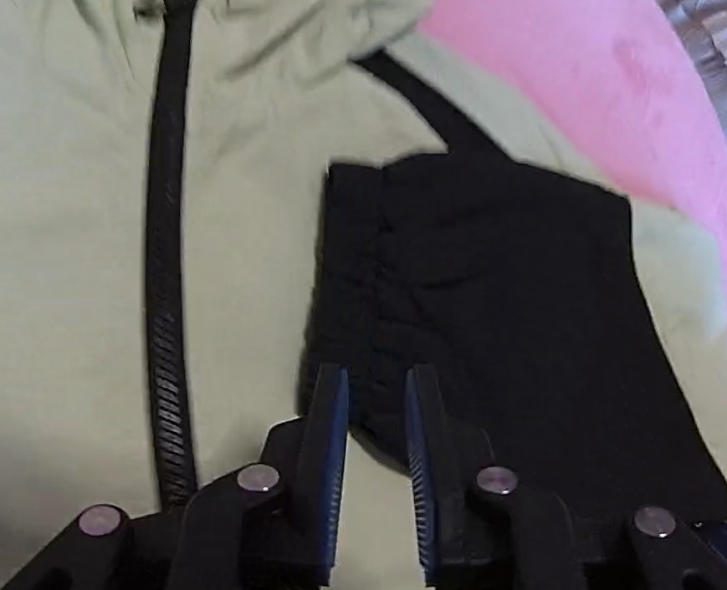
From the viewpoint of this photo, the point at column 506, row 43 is 31.5 centimetres away.
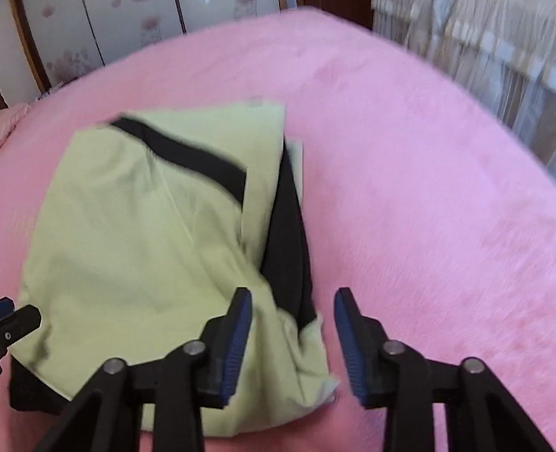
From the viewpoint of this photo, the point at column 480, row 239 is 18.5 centimetres away.
